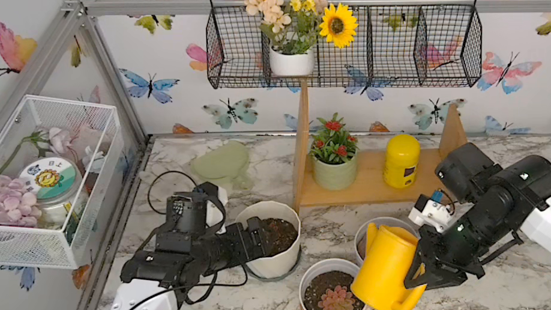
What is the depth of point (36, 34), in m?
0.87
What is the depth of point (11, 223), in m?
0.60
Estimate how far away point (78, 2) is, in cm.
92.7
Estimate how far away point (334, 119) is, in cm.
93.7
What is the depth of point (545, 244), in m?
0.51
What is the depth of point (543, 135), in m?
1.26
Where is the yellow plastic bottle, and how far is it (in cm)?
(403, 151), 96.0 cm
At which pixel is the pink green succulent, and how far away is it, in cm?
(335, 303), 82.4 cm
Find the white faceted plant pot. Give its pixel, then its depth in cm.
(280, 224), 96.1 cm
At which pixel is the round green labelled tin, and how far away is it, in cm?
(50, 179), 66.6 cm
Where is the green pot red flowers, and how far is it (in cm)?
(334, 149), 93.8 cm
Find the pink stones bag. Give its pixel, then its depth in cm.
(1, 199), 60.6 cm
